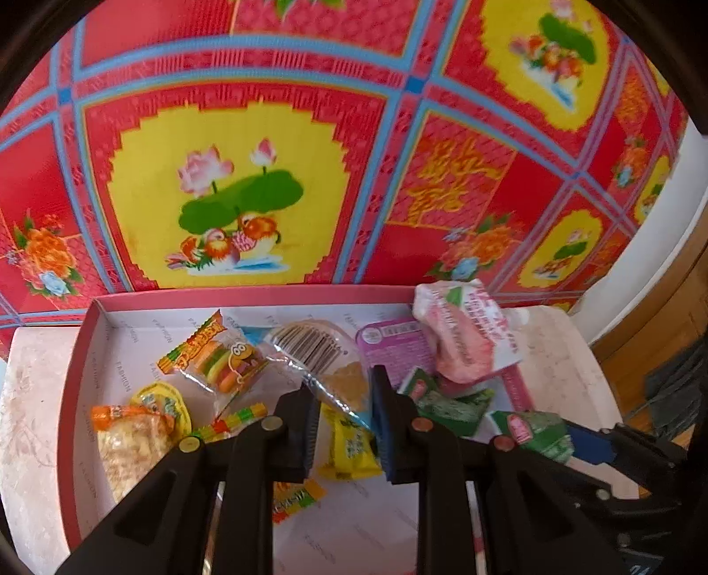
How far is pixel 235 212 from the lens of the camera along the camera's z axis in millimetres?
114

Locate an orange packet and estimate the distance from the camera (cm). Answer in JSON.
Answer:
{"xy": [133, 434], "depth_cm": 8.8}

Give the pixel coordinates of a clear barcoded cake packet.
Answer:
[314, 350]

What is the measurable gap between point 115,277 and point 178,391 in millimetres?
78

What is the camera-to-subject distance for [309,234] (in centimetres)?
13.6

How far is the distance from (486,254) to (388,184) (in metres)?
0.107

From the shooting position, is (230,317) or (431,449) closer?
(431,449)

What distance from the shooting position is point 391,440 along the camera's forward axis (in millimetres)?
74

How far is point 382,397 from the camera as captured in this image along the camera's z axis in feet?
0.307

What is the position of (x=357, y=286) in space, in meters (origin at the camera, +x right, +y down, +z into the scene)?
(0.009, -0.010, 0.173)

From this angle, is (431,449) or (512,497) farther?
(431,449)

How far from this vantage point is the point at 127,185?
0.271ft

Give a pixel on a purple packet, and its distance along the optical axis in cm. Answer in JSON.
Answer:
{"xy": [394, 341], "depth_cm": 16.8}

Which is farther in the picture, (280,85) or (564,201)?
(564,201)

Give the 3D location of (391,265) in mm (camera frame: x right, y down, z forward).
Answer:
(31, -23, 169)

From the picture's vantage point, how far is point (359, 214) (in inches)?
5.20

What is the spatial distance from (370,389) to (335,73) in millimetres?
123

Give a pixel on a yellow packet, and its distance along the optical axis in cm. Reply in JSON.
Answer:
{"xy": [350, 447], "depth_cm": 12.0}

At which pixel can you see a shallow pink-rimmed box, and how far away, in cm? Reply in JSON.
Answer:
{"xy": [248, 295], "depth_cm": 15.5}

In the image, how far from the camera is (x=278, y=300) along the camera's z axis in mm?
164

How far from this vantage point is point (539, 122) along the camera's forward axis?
0.095 meters

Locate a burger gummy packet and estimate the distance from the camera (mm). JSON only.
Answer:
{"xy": [217, 358], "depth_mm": 129}

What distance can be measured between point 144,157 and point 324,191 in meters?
0.084
